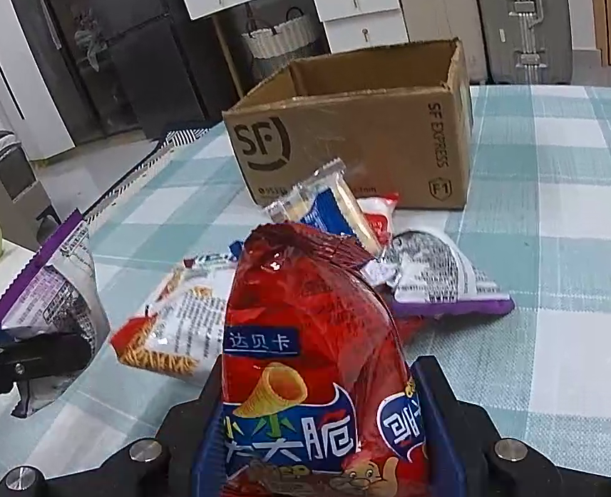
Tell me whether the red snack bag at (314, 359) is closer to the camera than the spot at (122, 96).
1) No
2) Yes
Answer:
2
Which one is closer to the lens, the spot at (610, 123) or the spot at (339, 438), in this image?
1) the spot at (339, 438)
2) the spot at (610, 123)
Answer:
1
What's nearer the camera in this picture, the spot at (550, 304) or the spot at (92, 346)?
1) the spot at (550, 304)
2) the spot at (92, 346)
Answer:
2
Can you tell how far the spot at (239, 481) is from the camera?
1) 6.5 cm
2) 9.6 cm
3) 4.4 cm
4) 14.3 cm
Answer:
2
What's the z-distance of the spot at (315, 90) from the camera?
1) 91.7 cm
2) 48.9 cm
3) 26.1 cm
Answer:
2
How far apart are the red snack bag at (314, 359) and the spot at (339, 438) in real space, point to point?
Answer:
1.8 cm
